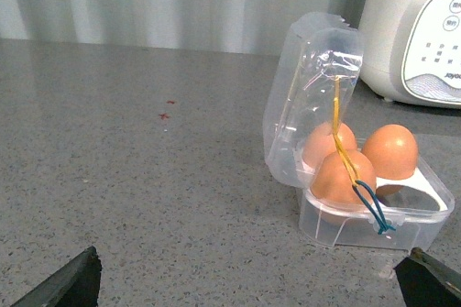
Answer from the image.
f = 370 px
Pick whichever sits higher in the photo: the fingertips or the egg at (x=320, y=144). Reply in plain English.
The egg at (x=320, y=144) is higher in the photo.
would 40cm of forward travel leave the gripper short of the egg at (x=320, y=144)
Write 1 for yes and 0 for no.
0
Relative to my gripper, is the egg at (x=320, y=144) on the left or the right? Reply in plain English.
For alignment with the egg at (x=320, y=144), the direction of travel is right.
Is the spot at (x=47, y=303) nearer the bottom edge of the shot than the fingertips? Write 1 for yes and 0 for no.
1.
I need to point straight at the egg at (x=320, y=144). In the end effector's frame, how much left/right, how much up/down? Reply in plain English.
In the end effector's frame, pointing the fingers straight at the egg at (x=320, y=144) calls for a shift of 6.7cm to the right and 3.9cm down.
